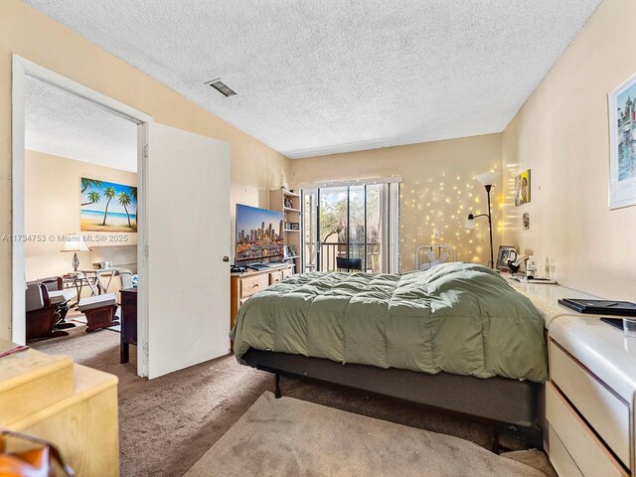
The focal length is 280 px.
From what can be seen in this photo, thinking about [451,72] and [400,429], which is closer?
[400,429]

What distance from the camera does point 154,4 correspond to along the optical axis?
5.52ft

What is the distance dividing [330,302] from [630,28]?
7.25 feet

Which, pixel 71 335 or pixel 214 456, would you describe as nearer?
pixel 214 456

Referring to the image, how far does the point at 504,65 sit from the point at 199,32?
2375 millimetres

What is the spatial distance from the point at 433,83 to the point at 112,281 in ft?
19.4

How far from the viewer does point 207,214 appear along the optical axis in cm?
279

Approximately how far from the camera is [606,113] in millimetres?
1617

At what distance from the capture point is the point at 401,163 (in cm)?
423

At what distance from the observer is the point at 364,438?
1.62 m

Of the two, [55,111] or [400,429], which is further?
[55,111]

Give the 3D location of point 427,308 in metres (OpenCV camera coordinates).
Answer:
(0.66, 0.42, 1.68)

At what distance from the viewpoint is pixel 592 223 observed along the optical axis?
1753 millimetres

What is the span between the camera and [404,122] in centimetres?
339

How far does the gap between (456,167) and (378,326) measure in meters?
3.17

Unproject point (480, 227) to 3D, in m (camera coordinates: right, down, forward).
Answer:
(2.25, -0.16, 3.83)

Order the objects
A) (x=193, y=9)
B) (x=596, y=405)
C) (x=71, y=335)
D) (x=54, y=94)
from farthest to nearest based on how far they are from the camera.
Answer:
1. (x=71, y=335)
2. (x=54, y=94)
3. (x=193, y=9)
4. (x=596, y=405)

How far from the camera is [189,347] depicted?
260 centimetres

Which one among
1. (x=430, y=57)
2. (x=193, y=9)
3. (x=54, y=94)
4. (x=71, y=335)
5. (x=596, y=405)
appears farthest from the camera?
(x=71, y=335)

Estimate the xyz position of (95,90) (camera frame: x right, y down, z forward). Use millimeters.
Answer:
(-1658, -1102, 2066)

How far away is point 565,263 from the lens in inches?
81.8

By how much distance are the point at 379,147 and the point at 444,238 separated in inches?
67.2

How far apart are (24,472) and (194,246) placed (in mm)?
2453
